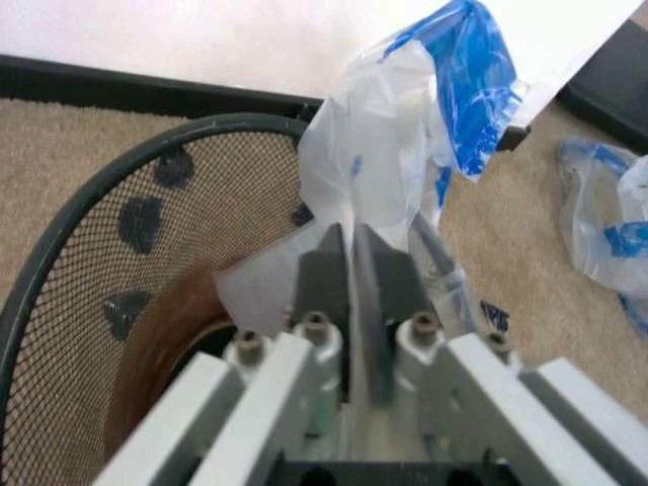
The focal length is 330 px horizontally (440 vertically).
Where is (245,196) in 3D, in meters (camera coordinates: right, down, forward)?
(-0.112, -0.055, 0.484)

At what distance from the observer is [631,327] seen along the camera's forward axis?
660mm

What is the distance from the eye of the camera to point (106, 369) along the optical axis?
35.4 cm

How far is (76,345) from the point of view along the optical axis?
351mm

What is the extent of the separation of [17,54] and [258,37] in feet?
0.923

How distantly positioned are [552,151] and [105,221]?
91.8 cm

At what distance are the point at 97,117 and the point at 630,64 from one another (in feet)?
4.283

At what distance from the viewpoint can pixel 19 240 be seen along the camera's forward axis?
0.371 meters

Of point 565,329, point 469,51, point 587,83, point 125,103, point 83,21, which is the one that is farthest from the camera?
point 587,83

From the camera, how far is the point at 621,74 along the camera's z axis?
35.15 inches

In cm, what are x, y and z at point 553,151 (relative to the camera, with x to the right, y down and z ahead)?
(55.8, -17.3, 78.7)

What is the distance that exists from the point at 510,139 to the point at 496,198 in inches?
4.75

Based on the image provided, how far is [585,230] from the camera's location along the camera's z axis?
0.662 m

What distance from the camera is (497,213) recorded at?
655mm

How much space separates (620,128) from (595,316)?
1.442 feet

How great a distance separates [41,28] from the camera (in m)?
0.371

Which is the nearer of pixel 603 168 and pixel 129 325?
pixel 129 325

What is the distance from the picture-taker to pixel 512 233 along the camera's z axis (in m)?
0.648

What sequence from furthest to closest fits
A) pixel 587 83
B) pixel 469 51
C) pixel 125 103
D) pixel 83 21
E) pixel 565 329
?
pixel 587 83 > pixel 565 329 > pixel 125 103 > pixel 83 21 > pixel 469 51

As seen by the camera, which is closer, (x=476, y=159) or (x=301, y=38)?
(x=476, y=159)

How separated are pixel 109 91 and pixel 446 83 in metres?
0.442

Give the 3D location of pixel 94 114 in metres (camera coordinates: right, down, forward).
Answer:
(-0.310, -0.135, 0.445)
